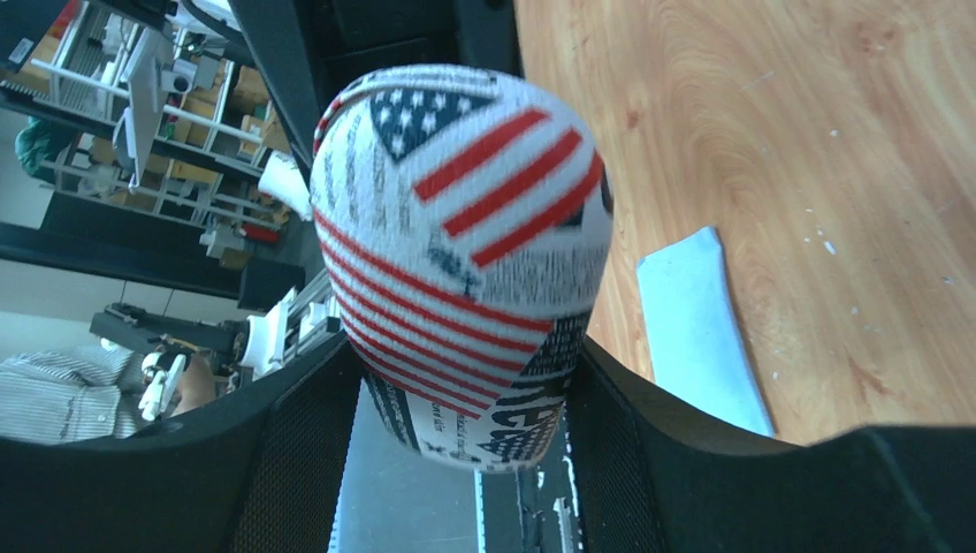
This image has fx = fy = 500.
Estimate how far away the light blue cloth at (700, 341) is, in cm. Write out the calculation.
Real size ≈ 6.3 cm
Edges: (650, 356), (738, 331)
Apparent size = √((738 − 650)² + (356 − 331)²) = 91 px
Depth = focal length × real size / apparent size = 500 × 6.3 / 91 = 34.6 cm
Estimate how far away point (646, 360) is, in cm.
36.3
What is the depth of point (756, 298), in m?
0.308
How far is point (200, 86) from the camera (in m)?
0.952
